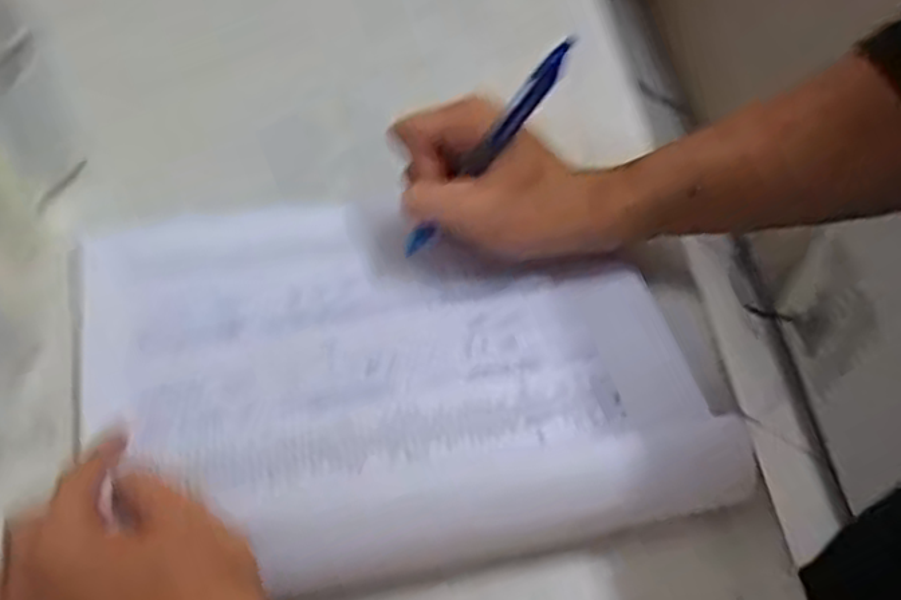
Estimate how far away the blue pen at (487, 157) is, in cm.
45.2
